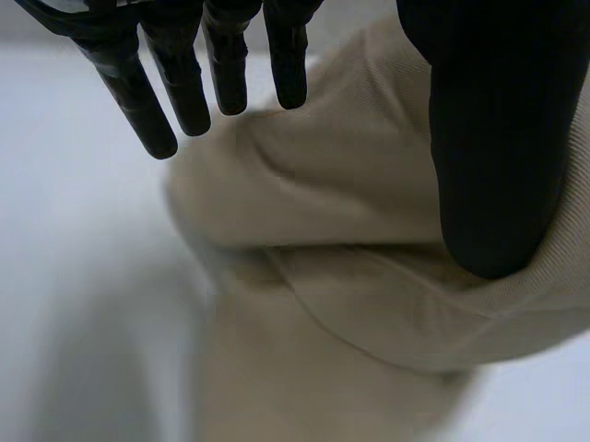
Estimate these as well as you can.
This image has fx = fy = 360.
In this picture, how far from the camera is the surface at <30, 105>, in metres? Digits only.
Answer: 0.455
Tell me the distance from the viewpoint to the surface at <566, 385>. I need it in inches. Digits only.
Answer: 17.2
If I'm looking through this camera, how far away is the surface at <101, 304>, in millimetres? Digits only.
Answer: 321
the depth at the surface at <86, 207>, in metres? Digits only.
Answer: 0.384
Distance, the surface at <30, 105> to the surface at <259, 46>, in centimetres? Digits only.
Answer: 48.5
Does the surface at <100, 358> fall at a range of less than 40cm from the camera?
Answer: yes
